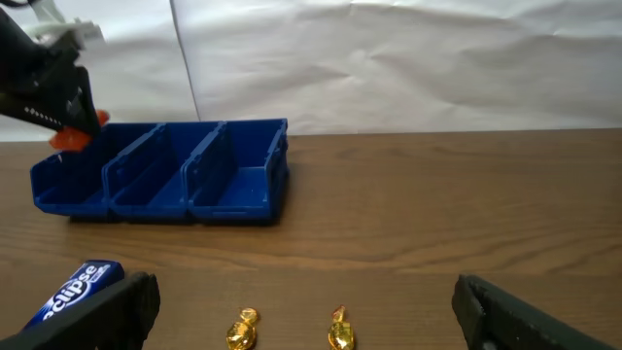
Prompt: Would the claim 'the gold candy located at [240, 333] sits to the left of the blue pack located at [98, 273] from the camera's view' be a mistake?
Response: Yes.

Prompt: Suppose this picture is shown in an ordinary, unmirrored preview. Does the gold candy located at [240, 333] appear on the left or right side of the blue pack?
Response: Right.

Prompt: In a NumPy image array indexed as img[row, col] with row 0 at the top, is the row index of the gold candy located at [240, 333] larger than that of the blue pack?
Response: Yes.

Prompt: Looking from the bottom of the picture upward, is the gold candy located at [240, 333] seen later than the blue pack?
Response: No.

